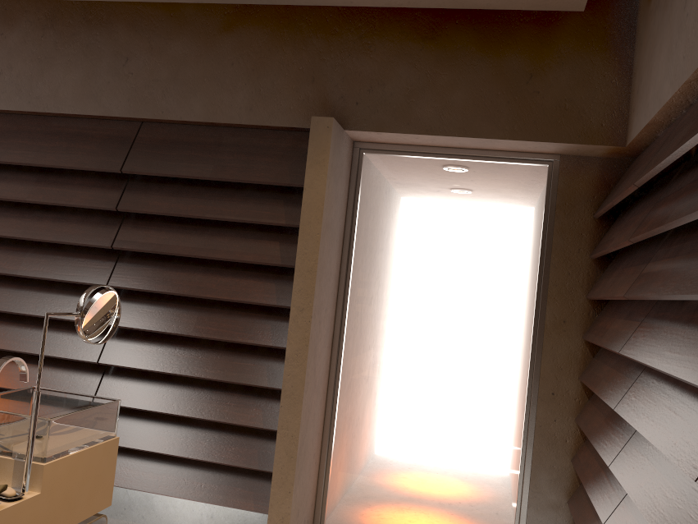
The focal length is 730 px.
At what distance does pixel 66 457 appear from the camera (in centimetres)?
213

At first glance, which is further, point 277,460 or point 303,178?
point 303,178

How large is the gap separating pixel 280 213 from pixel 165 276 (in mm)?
654

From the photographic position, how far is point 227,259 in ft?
11.3

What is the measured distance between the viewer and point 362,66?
3.44 metres

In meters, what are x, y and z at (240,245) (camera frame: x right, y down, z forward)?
(-0.52, -0.08, 3.46)

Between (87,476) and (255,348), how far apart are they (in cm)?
130

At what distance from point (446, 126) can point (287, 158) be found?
77cm

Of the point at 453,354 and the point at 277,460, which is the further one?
the point at 453,354

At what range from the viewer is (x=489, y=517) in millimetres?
3497

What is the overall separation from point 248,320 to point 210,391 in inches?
15.3

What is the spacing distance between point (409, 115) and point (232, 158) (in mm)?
878

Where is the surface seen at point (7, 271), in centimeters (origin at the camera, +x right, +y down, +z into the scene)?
(-173, 5, 365)

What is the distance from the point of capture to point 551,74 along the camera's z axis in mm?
3270

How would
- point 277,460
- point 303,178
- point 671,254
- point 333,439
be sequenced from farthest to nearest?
1. point 333,439
2. point 303,178
3. point 277,460
4. point 671,254

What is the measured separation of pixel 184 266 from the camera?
355 cm

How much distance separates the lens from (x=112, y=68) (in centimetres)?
368

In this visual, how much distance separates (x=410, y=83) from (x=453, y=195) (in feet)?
1.94

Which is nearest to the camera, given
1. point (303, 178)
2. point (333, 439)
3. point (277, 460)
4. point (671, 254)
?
point (671, 254)

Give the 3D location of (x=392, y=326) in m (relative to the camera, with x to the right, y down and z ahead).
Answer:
(0.22, 0.32, 3.63)

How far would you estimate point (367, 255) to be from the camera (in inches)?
145

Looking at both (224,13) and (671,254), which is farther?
(224,13)

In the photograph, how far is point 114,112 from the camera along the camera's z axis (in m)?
3.67
